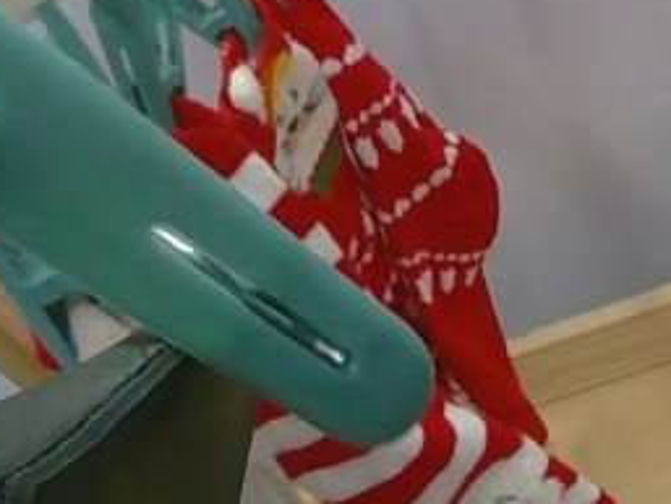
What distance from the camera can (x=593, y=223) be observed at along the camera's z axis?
2.125 feet

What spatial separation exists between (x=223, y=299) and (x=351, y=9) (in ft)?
1.527

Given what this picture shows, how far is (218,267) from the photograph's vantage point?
0.108 m

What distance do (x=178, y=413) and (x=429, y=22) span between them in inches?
18.68

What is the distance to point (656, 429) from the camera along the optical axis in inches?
22.28

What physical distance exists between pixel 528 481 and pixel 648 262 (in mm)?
352

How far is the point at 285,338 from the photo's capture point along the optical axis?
0.113 m

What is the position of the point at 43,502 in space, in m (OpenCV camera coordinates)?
(-0.021, 0.018, 0.080)

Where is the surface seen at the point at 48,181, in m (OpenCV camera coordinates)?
(-0.026, -0.007, 0.099)

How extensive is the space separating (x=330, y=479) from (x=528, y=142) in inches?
13.30

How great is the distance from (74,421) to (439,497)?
0.264 meters

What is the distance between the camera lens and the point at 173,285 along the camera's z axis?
10.6cm

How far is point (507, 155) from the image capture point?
2.013 ft

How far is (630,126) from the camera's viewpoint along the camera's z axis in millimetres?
604

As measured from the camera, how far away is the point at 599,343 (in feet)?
1.924

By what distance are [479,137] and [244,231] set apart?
51.0 cm

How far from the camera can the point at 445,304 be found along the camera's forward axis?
36.4 cm

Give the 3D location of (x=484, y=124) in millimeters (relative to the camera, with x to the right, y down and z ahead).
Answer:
(88, -75, 599)
